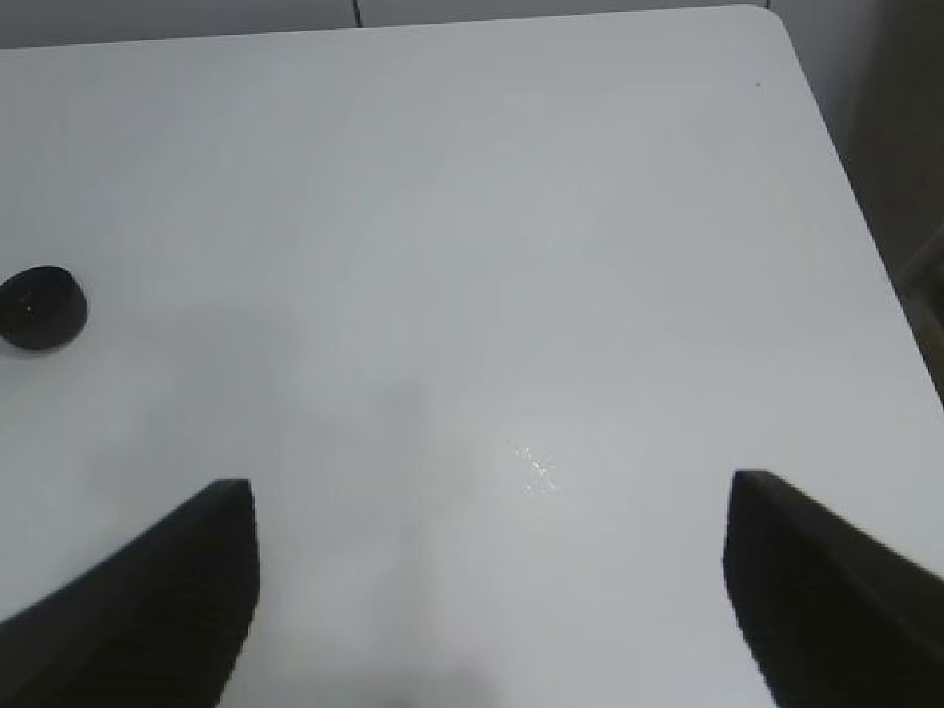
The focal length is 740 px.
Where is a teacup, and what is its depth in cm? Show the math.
Position in the image: (40, 306)
Edge pixels: (44, 266), (44, 350)
Span in pixels = 350 - 266 = 84 px
True span ≈ 4.9 cm
Depth = focal length * true span / span in pixels = 740 * 4.9 / 84 = 43.2 cm
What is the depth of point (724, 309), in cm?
43.6
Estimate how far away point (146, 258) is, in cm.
46.4
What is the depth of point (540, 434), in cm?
39.1
